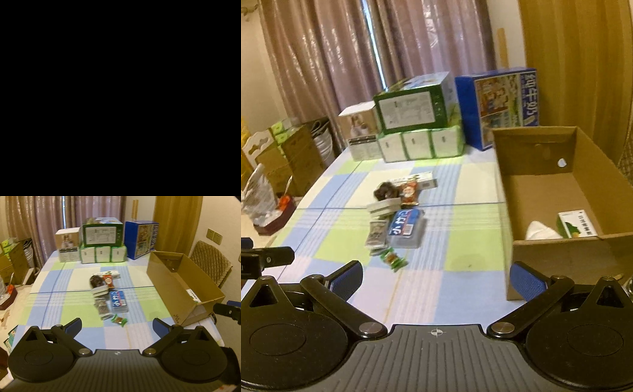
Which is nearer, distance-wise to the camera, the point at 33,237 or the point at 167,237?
the point at 167,237

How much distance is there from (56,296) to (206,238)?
1181 mm

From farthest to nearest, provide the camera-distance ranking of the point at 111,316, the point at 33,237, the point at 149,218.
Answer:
the point at 33,237
the point at 149,218
the point at 111,316

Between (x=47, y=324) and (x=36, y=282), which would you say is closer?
(x=47, y=324)

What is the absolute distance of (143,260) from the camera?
0.67m

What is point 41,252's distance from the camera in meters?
1.32

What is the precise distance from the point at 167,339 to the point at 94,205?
1564 millimetres

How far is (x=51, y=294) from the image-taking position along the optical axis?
0.42m

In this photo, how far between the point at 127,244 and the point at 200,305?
518mm

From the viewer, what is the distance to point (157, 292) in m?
0.47

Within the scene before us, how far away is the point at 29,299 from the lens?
38.7cm

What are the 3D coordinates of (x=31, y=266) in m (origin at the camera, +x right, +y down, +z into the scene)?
(-1.209, -0.358, 1.211)

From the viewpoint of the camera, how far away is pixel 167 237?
2.610ft

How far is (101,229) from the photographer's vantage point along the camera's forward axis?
488 millimetres

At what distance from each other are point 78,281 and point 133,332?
0.33 meters

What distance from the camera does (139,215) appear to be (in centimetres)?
87.4

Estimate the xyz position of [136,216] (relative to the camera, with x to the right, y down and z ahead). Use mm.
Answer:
(190, -752, 928)

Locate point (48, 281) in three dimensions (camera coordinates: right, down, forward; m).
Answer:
(-0.339, -0.050, 0.476)

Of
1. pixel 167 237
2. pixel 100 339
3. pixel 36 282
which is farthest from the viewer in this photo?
pixel 167 237

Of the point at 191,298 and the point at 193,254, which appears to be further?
the point at 193,254

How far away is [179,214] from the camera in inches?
25.72

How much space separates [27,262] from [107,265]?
48.24 inches

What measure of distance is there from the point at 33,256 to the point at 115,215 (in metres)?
1.30
